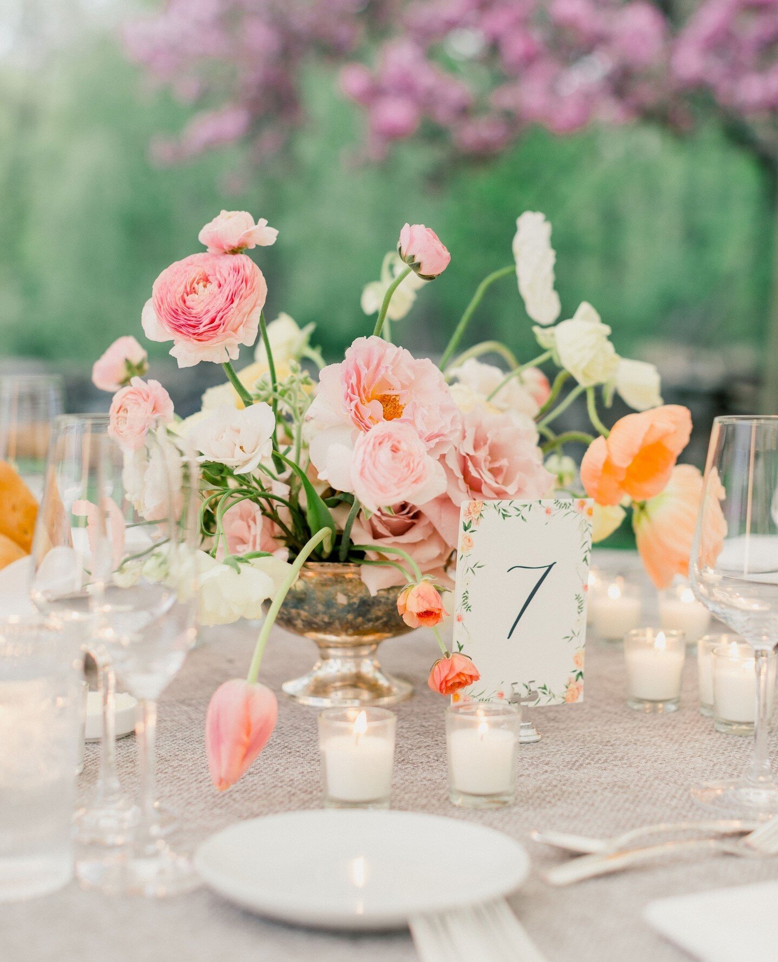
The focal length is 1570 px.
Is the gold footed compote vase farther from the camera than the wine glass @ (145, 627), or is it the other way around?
gold footed compote vase
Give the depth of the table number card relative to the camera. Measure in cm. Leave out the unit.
116.8
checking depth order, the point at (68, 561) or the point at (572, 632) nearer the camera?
point at (68, 561)
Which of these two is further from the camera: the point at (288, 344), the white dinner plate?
point at (288, 344)
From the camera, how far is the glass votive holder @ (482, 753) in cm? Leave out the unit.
101.1
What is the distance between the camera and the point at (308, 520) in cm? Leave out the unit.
120.0
